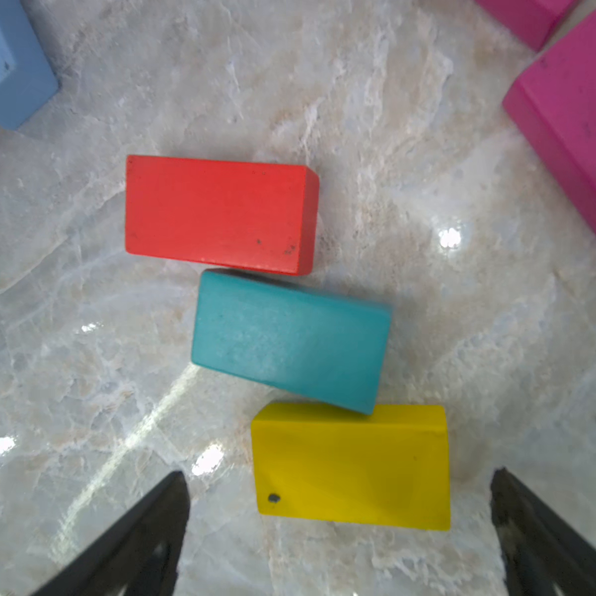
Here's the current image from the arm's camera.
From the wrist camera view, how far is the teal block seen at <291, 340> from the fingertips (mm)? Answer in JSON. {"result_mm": 42}
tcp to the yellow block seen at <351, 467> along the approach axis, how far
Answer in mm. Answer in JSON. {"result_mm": 7}
